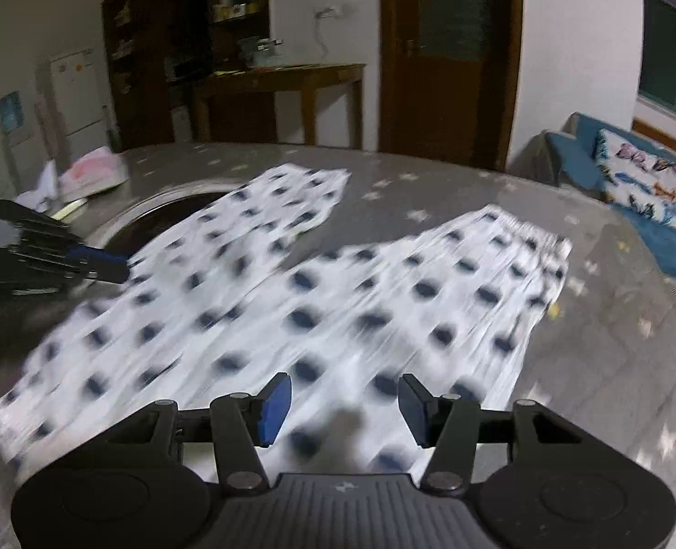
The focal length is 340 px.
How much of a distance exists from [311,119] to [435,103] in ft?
3.52

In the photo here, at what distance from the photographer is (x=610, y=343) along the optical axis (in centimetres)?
21.6

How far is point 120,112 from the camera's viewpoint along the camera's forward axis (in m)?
3.00

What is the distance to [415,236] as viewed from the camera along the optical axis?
34.2 centimetres

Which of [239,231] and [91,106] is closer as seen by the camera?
[239,231]

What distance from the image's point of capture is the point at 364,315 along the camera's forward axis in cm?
25.2

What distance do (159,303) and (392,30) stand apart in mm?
2184

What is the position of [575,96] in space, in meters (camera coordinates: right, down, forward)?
(1.386, -1.088, 1.438)

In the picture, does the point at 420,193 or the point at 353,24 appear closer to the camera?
the point at 420,193

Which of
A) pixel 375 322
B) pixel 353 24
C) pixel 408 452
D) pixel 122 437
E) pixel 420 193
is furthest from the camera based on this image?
pixel 353 24

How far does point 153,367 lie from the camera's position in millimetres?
204

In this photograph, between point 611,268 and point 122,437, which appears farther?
point 611,268

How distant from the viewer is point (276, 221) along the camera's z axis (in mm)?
383

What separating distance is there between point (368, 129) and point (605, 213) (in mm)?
1998

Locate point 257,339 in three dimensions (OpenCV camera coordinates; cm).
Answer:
(-5.6, 4.5, 22.9)

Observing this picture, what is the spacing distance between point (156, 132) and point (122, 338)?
3.76 metres

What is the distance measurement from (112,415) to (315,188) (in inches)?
14.09

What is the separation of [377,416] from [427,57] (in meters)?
2.41

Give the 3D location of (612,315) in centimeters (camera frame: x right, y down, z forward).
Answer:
(26.0, 3.3, 24.2)

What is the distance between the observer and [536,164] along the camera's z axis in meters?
1.62

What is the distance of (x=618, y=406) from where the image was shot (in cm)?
16.8

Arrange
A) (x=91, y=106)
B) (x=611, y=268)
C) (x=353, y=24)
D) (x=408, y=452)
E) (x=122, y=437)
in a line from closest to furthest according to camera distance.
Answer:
(x=122, y=437) → (x=408, y=452) → (x=611, y=268) → (x=353, y=24) → (x=91, y=106)

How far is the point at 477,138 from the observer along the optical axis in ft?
6.87
